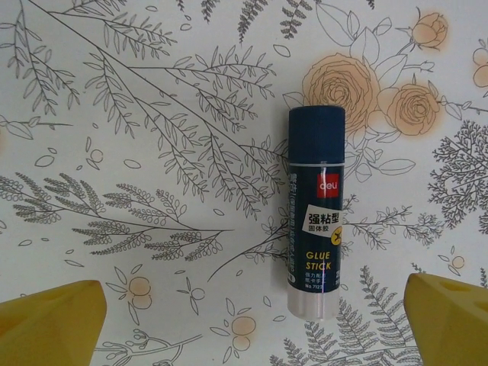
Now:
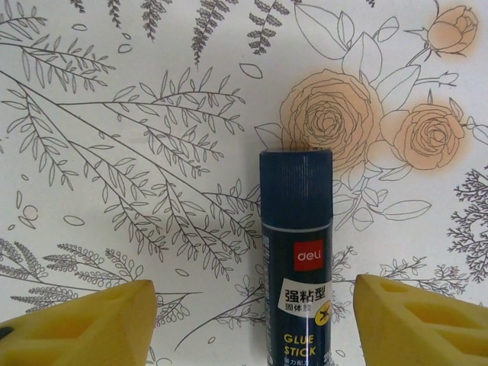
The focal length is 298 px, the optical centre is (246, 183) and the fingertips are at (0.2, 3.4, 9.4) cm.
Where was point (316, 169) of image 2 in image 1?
[334, 119]
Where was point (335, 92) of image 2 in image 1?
[344, 71]
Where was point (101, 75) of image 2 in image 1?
[165, 47]
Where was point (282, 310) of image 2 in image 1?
[305, 232]
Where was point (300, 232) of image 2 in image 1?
[322, 167]
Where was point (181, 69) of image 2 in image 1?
[229, 46]
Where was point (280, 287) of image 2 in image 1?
[304, 213]
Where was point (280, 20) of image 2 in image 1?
[305, 14]
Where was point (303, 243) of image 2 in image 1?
[324, 175]
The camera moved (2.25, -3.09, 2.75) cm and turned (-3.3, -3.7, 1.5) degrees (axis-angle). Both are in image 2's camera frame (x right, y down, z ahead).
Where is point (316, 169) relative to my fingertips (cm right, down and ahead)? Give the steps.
Match in image 1: (334, 119)
Lens distortion: small
Corrected for the turn = (334, 119) rotated by (3.3, 3.7, -1.5) degrees = (355, 97)
Shift in y = 97 - 169 = -72 px
Pixels from centre = 97 - 183 = -86 px
Depth = (focal length · move down - pixels from centre · move ahead) / shift = (298 · (-3.09) - (-86) · 2.75) / (-72) = (-920.82 - (-236.5)) / (-72) = -684.32 / (-72) = 9.5 cm
Right of the camera = (x - centre x) · depth / focal length = (316 - 246) · 9.5 / 298 = 2.2 cm
Down from the camera = (y - centre y) · depth / focal length = (169 - 183) · 9.5 / 298 = -0.4 cm
Offset = (right, down, depth) - fingertips = (2.2, -0.4, 9.5) - (0.2, 3.4, 9.4) = (2.0, -3.8, 0.1) cm
Would closing now pinch that exact spot? no
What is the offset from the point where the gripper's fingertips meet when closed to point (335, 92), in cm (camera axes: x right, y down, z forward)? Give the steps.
Match in image 1: (344, 71)
Lens distortion: small
Corrected for the turn = (344, 71) rotated by (3.3, 3.7, -1.5) degrees = (365, 45)
Shift in y = 45 - 92 = -47 px
Pixels from centre = 45 - 183 = -138 px
Depth = (focal length · move down - pixels from centre · move ahead) / shift = (298 · (-3.09) - (-138) · 2.75) / (-47) = (-920.82 - (-379.5)) / (-47) = -541.32 / (-47) = 11.5 cm
Right of the camera = (x - centre x) · depth / focal length = (335 - 246) · 11.5 / 298 = 3.4 cm
Down from the camera = (y - centre y) · depth / focal length = (92 - 183) · 11.5 / 298 = -3.5 cm
Offset = (right, down, depth) - fingertips = (3.4, -3.5, 11.5) - (0.2, 3.4, 9.4) = (3.2, -6.9, 2.1) cm
Would closing now pinch that exact spot? no
